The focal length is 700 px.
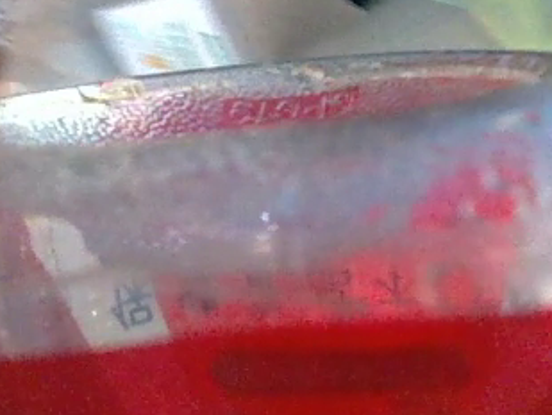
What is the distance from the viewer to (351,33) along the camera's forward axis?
471mm

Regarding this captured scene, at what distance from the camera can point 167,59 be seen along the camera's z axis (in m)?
0.35

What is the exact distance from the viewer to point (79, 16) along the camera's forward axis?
0.31 meters

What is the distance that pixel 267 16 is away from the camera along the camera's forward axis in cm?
55.4

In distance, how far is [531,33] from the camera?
0.35 metres

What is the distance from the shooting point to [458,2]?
1.280 ft

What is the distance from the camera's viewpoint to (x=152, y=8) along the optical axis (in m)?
0.36

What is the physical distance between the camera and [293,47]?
1.883 feet

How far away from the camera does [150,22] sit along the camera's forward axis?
35.2cm
